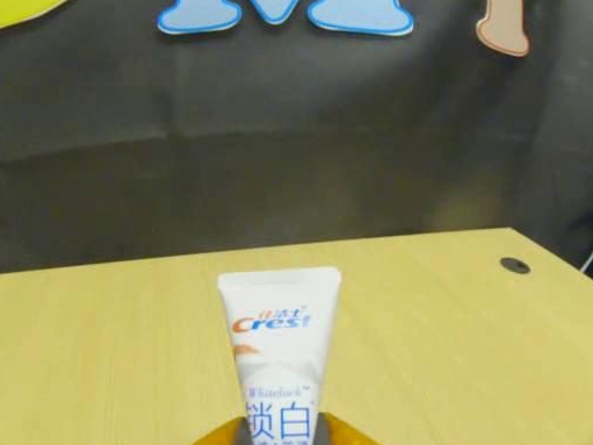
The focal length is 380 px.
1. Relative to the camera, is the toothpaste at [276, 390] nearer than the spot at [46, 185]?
yes
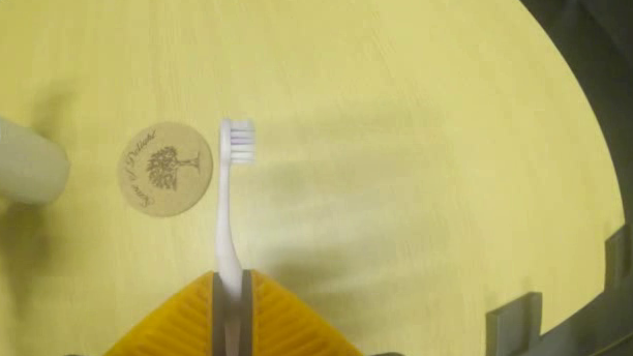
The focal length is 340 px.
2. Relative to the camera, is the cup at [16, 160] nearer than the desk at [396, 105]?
yes
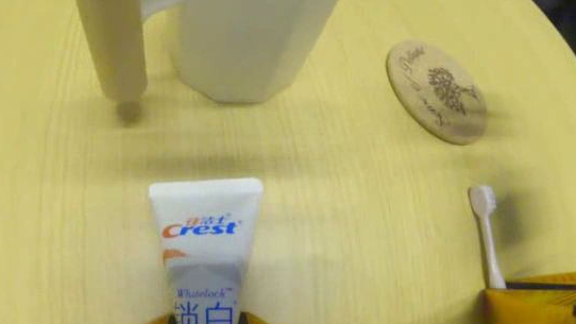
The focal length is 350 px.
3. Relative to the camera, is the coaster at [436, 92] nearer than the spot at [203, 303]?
no
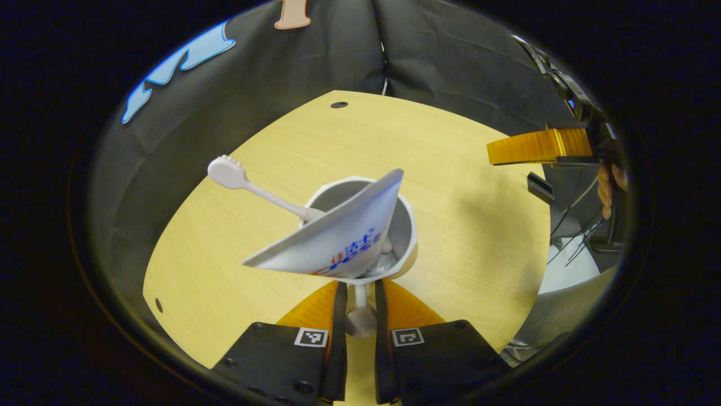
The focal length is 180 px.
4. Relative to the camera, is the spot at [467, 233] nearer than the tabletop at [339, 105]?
yes
